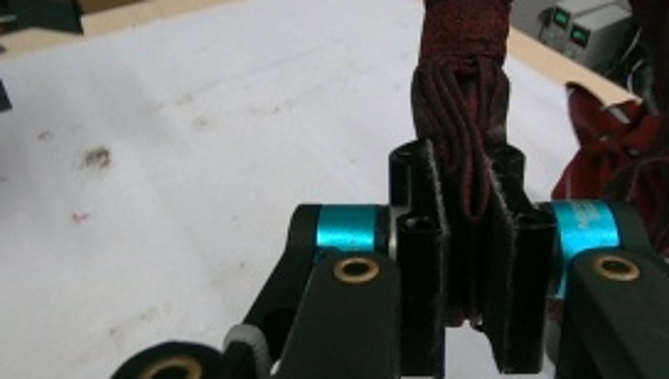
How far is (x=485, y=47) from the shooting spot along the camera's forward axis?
94 millimetres

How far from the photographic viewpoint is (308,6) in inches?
21.48

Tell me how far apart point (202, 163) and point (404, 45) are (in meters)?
0.22

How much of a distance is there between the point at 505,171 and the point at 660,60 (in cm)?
4.2

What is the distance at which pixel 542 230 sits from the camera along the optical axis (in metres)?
0.07

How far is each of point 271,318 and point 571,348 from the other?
0.138 ft

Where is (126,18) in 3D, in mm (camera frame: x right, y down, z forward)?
(-210, -175, 564)

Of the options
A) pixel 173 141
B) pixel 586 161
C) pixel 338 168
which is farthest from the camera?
pixel 173 141

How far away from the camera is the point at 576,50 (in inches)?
62.66

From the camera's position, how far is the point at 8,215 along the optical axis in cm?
35.0

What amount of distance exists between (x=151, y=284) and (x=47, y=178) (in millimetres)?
125

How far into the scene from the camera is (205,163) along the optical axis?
376 millimetres

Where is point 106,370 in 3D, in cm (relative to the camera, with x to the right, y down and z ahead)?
(-10.7, 8.5, 27.1)

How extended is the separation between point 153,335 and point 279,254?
7.6 centimetres

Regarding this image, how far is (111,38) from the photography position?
1.666ft

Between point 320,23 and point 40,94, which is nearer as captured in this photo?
point 40,94

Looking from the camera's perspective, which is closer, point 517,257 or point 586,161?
point 517,257

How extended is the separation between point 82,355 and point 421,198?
245mm

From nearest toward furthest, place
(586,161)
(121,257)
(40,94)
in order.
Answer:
(586,161), (121,257), (40,94)

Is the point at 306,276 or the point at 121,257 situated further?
the point at 121,257

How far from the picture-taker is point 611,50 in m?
1.60

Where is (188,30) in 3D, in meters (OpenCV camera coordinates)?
(-0.136, -0.150, 0.514)

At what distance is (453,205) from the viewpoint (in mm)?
94
